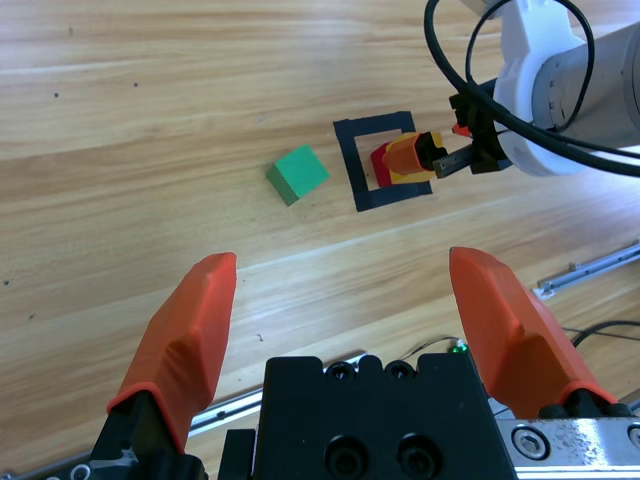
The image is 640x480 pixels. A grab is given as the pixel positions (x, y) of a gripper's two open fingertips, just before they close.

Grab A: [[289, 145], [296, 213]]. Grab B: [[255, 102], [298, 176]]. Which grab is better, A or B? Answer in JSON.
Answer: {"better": "A", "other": "finger_hits_object"}

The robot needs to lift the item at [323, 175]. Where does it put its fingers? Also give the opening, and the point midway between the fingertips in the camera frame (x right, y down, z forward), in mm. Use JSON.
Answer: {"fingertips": [[274, 140], [314, 216]], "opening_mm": 86, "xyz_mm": [-25, -65, 398]}

